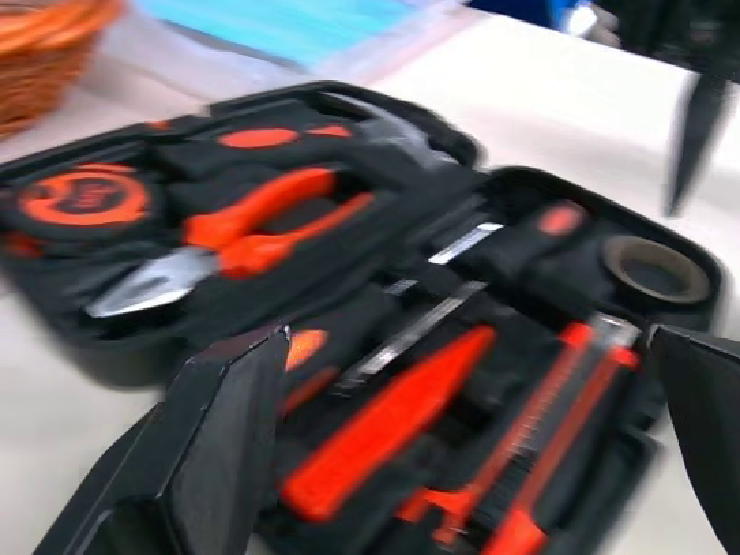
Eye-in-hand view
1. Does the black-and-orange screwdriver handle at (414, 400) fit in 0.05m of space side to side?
yes
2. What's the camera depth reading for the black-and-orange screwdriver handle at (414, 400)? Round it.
0.18m
